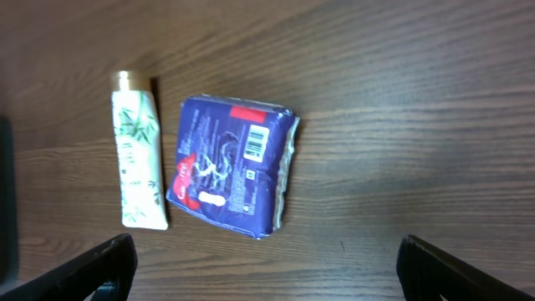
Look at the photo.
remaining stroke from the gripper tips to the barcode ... 17.1 cm.
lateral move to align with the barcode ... Left: 0.6 cm.
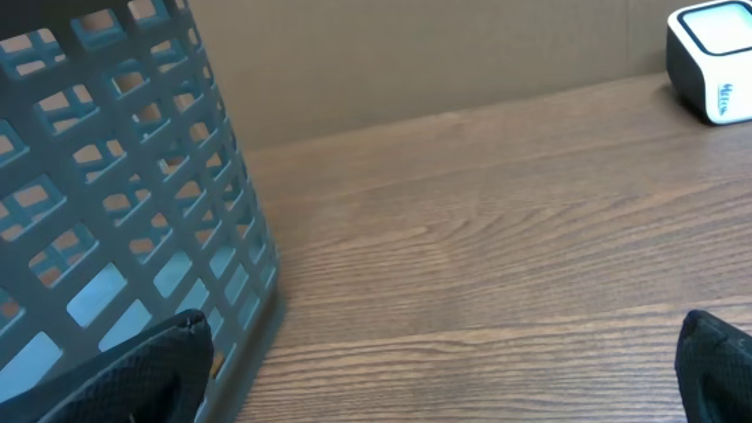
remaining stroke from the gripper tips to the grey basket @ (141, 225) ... 11.7 cm.
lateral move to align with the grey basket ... Left: 14.8 cm.
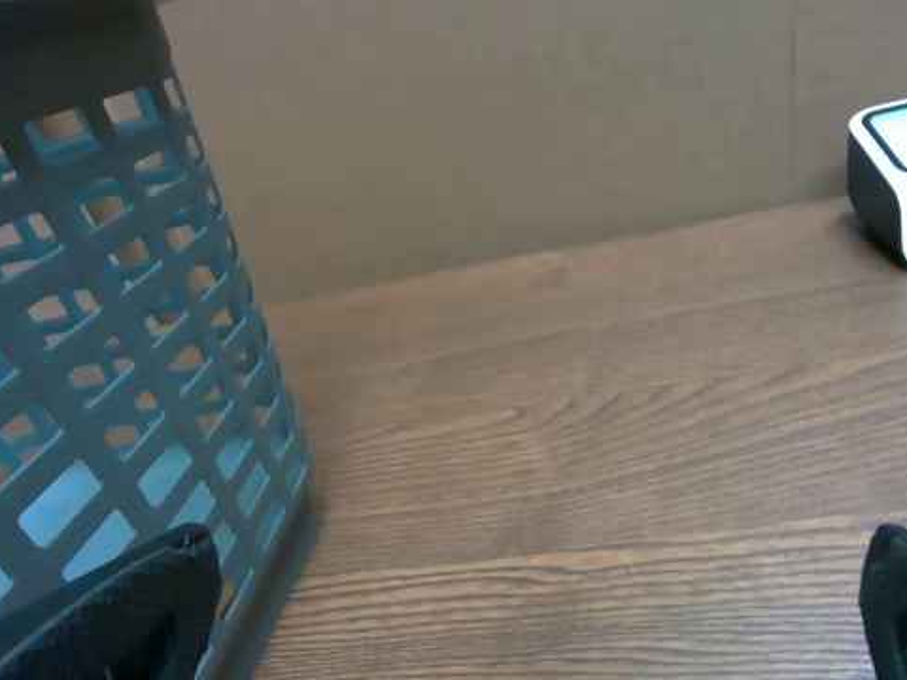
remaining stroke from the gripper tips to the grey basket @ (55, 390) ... 9.7 cm.
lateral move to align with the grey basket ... Left: 15.2 cm.
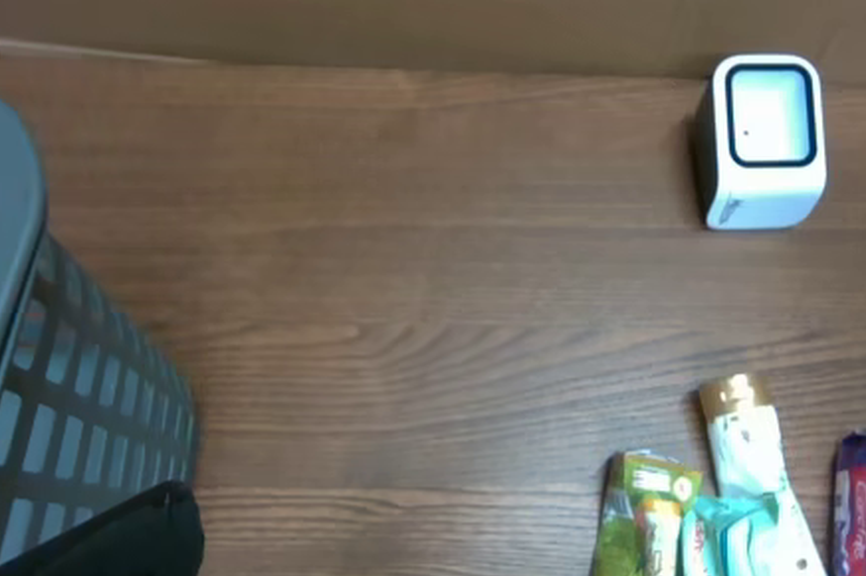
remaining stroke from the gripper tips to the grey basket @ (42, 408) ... 14.2 cm.
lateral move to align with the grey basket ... Left: 19.9 cm.
